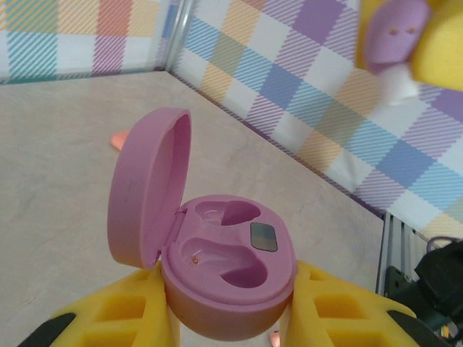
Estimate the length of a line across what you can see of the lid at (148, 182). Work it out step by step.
Physical span ≈ 4.2 cm
Edges: (131, 264), (164, 107)
Apparent span = √((164 − 131)² + (264 − 107)²) = 160 px
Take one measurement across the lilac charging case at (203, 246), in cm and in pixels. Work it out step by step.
Physical span ≈ 5.6 cm
Edges: (121, 150), (271, 325)
Apparent span = √((271 − 121)² + (325 − 150)²) = 230 px
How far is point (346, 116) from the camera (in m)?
0.682
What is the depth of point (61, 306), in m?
0.273
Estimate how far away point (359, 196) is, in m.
0.728
